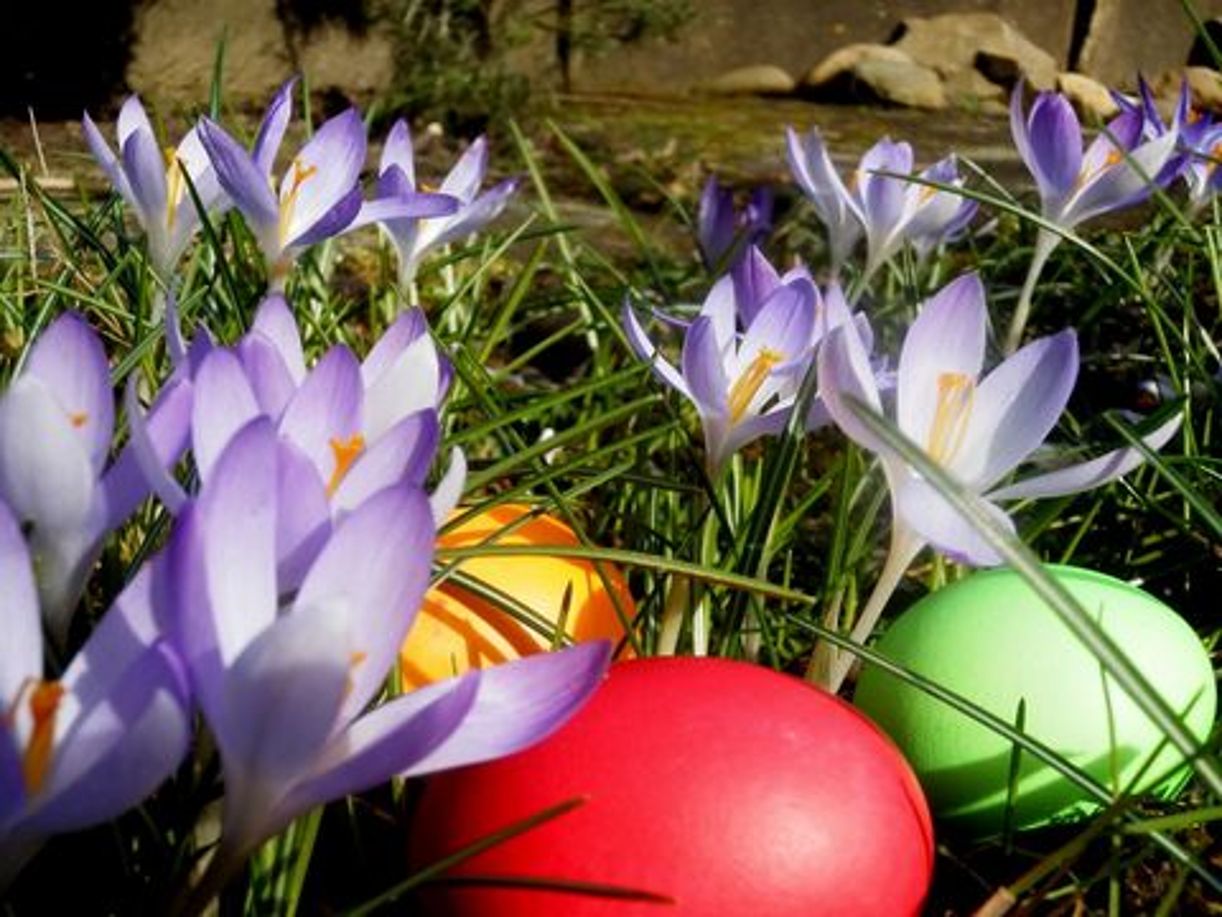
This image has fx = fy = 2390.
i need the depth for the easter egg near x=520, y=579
about 38.5 centimeters

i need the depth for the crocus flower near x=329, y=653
about 24.9 centimeters

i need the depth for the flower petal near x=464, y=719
about 26.4 centimeters

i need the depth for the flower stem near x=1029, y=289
about 50.6 centimeters

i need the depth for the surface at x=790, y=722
about 33.1 centimeters

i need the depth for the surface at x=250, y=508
about 26.2 centimeters

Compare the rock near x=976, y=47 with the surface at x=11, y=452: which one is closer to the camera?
the surface at x=11, y=452

